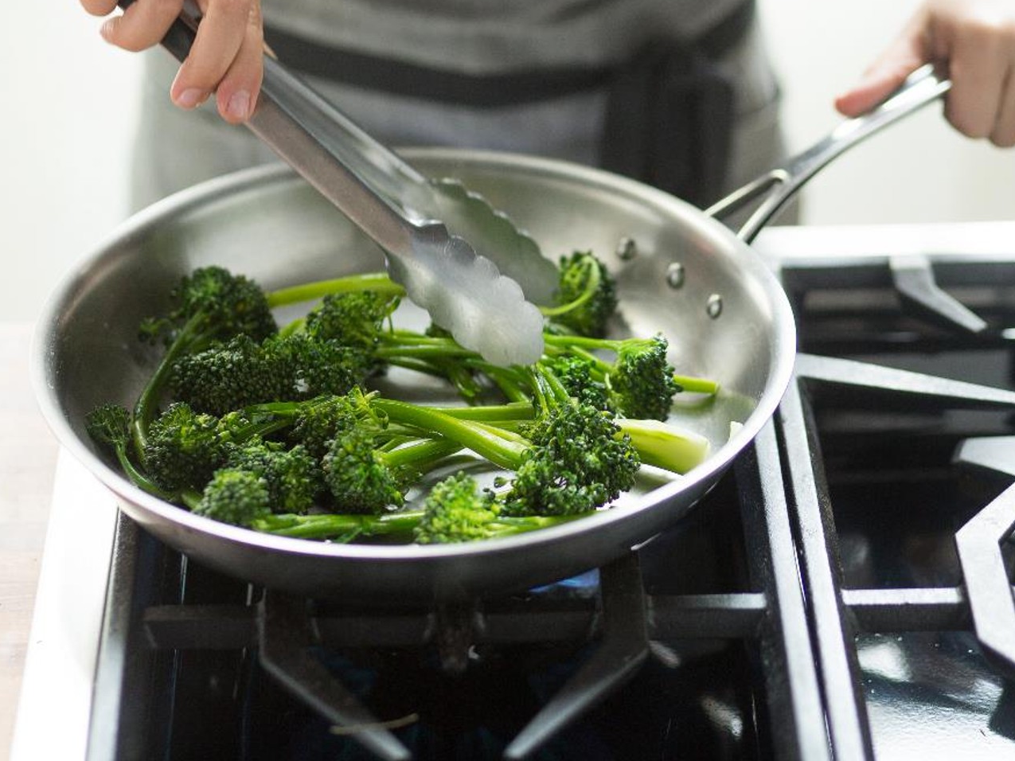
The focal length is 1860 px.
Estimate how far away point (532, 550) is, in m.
0.585
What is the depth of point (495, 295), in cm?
69.6
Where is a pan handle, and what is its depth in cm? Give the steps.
Location: (828, 152)
Endpoints: (713, 217), (942, 72)
Span in the image = √((942 - 713)² + (217 - 72)²) = 271 px
Actual span ≈ 11.1 cm
Distance from the camera = focal length · actual span / span in the image = 1860 · 11.1 / 271 = 76.2 cm
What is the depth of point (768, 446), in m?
0.665
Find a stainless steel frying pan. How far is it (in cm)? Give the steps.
Location: (322, 241)
Endpoints: (40, 388), (786, 302)
Span in the image = √((786 - 40)² + (388 - 302)²) = 751 px
Actual span ≈ 29.7 cm
Distance from the camera = focal length · actual span / span in the image = 1860 · 29.7 / 751 = 73.6 cm
